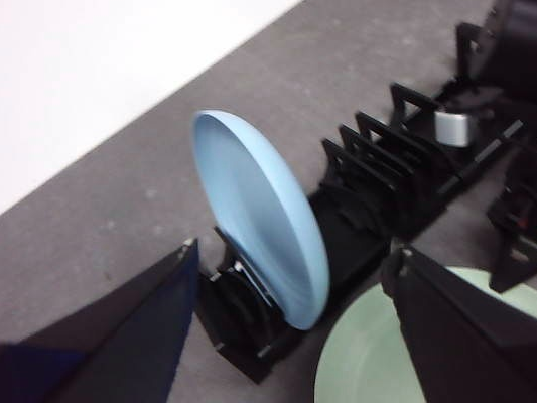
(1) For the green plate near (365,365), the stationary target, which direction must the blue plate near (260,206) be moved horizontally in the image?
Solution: Right.
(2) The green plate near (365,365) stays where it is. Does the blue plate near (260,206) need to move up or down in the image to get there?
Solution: Down.
